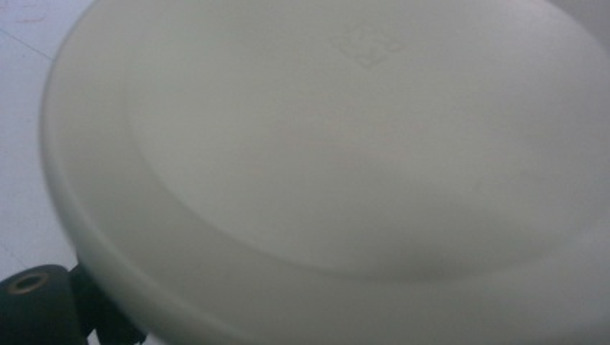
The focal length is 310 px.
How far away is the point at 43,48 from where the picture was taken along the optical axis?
223 mm

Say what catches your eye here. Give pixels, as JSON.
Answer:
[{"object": "pale lid", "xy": [346, 144]}]

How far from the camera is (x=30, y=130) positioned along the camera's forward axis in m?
0.18

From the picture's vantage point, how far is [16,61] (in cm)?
21.5

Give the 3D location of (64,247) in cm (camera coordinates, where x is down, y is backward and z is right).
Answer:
(3.5, -14.3, -11.1)

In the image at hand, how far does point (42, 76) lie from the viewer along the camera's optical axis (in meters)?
0.21

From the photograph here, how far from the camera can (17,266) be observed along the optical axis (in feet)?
0.45

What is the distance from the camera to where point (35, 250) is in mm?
142

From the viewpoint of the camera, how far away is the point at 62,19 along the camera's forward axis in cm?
24.3

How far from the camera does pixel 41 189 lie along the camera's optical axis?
0.523ft
